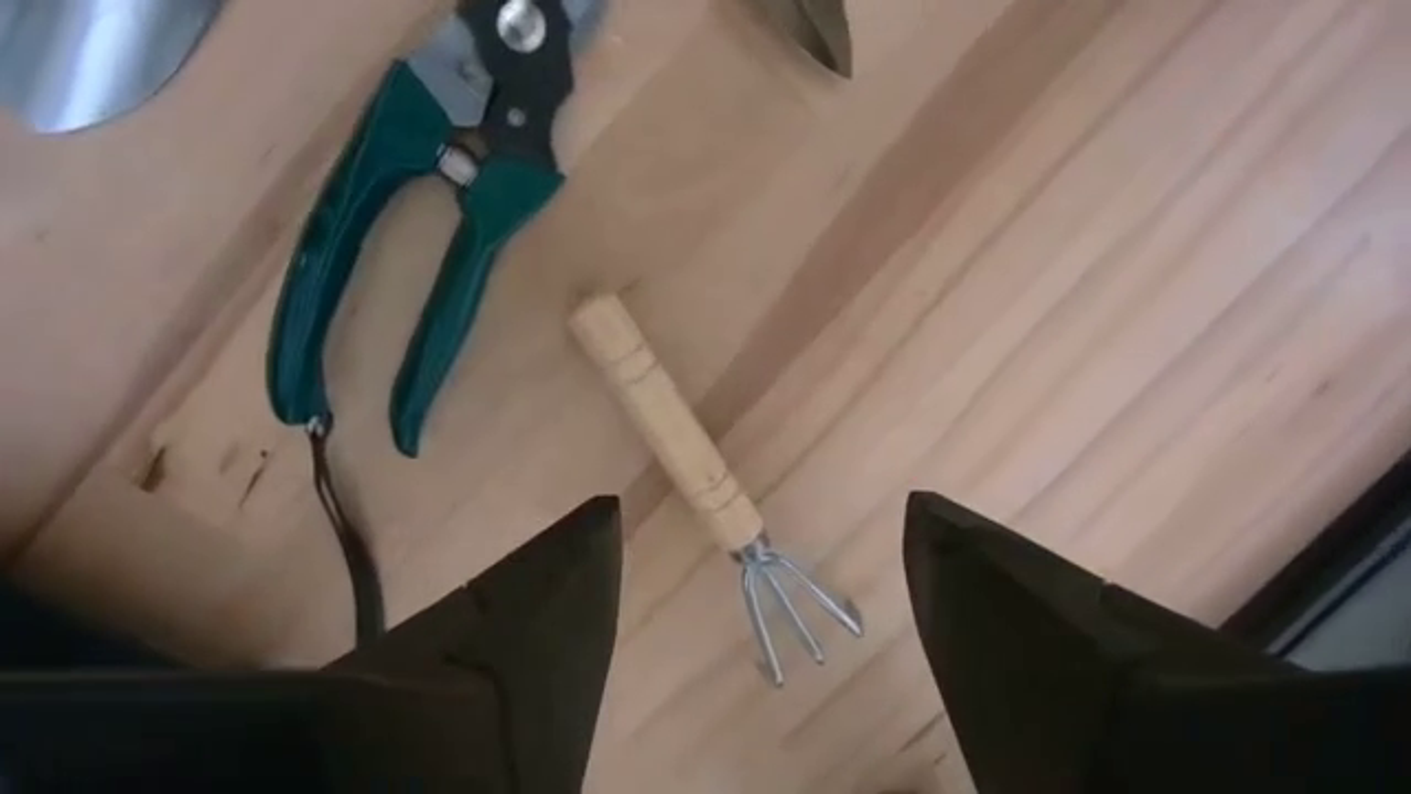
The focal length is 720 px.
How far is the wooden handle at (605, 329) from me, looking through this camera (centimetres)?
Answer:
21.1 cm.
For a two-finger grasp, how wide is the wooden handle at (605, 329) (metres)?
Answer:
0.017 m.
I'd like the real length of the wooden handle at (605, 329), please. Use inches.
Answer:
3.7 in.
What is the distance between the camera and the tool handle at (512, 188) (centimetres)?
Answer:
19.3 cm.
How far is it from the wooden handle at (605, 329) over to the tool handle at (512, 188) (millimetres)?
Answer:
47 mm.
